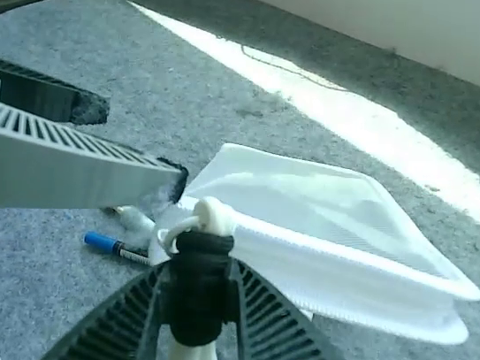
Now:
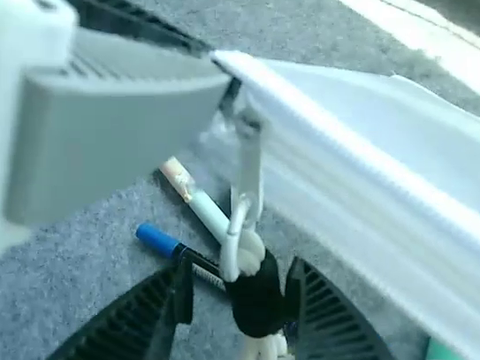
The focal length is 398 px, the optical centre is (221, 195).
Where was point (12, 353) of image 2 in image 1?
[0, 334]
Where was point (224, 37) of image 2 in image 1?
[138, 96]
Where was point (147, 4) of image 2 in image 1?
[74, 77]
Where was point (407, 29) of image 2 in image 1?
[271, 77]
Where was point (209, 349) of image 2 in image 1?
hidden
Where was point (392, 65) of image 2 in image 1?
[261, 103]
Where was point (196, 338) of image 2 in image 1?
hidden
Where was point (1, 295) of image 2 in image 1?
out of view
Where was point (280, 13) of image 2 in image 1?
[179, 75]
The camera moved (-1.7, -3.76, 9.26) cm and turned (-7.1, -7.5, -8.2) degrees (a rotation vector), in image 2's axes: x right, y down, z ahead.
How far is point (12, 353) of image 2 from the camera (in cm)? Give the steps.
In image 1: (0, 334)
Lens distortion: small
Corrected for the turn = (0, 334) rotated by (7.1, 7.5, 8.2) degrees = (57, 248)
Disparity in y = 248 − 353 = -105 px
Pixels from centre = 248 − 195 = 53 px
Depth = (focal length × move down − pixels from centre × move ahead) / disparity = (398 × (-3.76) − 53 × 9.26) / (-105) = (-1496.48 − 490.78) / (-105) = -1987.26 / (-105) = 18.9 cm
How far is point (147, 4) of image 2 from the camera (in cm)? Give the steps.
In image 1: (74, 77)
Lens distortion: small
Corrected for the turn = (74, 77) rotated by (7.1, 7.5, 8.2) degrees = (147, 10)
Disparity in y = 10 − 4 = 6 px, too small to triangulate
Depth by eye ≈ 36.7 cm
